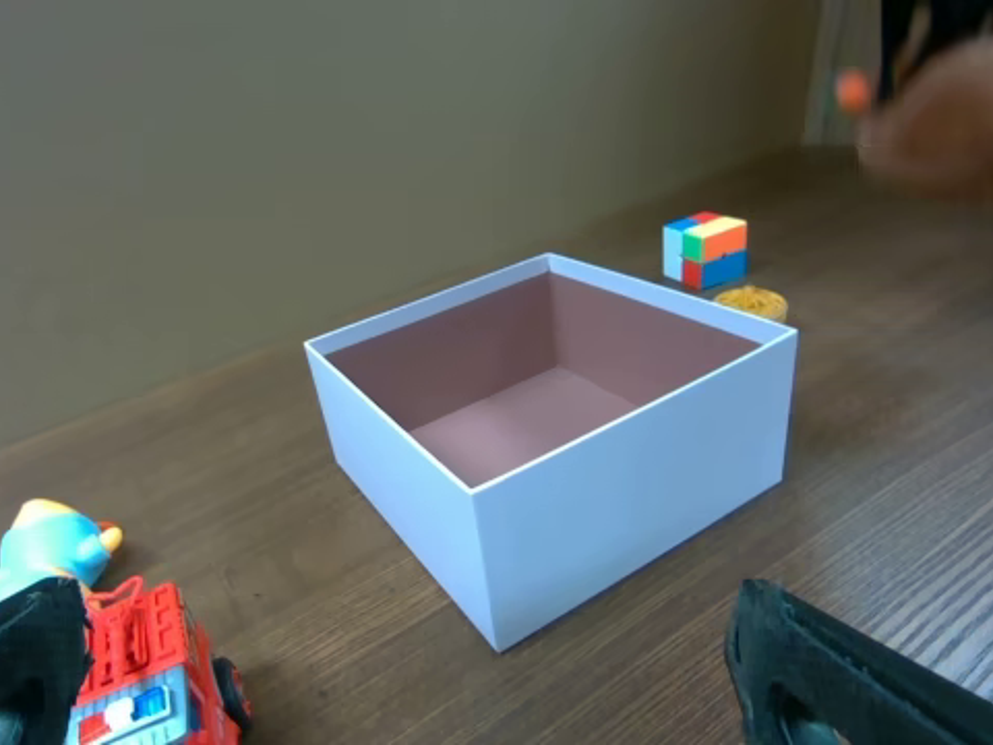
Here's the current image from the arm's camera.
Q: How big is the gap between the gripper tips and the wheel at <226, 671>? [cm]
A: My estimate: 21.6 centimeters.
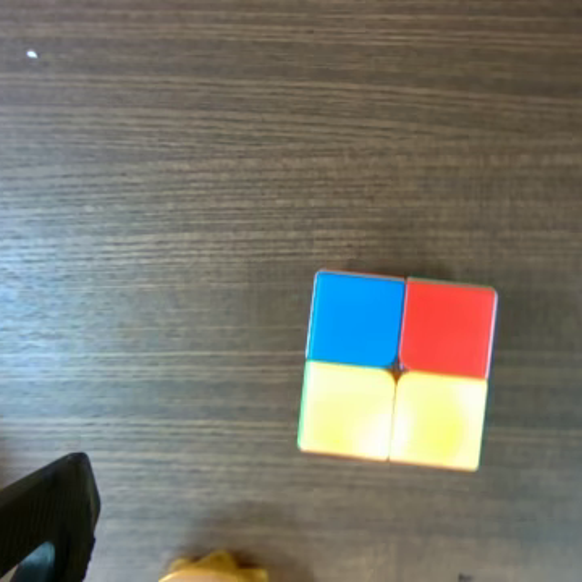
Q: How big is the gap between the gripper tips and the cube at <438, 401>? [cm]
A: My estimate: 5.5 centimeters.
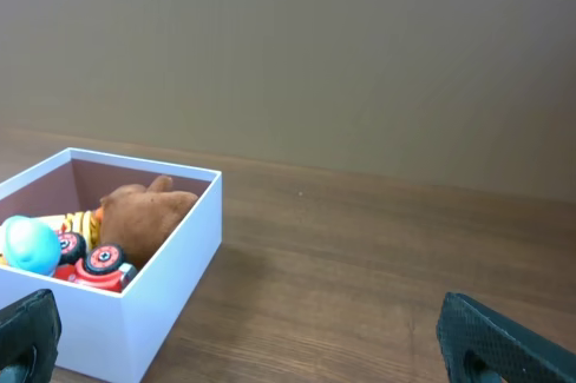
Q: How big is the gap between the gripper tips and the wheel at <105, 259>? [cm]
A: My estimate: 24.7 centimeters.
